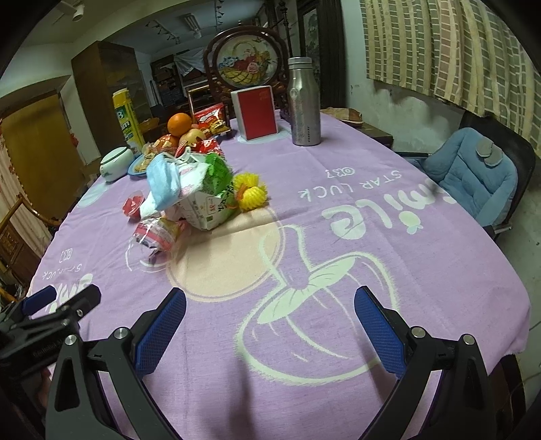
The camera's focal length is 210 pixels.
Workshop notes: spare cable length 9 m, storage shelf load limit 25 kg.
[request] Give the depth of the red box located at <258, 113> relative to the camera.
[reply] 49.1 cm
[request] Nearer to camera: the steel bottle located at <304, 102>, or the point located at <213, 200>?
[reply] the point located at <213, 200>
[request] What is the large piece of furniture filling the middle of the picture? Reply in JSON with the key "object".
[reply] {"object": "table"}
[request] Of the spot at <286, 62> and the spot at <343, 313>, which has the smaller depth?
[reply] the spot at <343, 313>
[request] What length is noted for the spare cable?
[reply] 9 m
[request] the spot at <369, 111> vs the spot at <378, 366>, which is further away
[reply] the spot at <369, 111>
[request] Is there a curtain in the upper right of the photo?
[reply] Yes, a patterned curtain hangs in the upper right.
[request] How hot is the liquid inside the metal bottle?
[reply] The photo can't show the temperature of anything inside the bottle, so I can't tell.
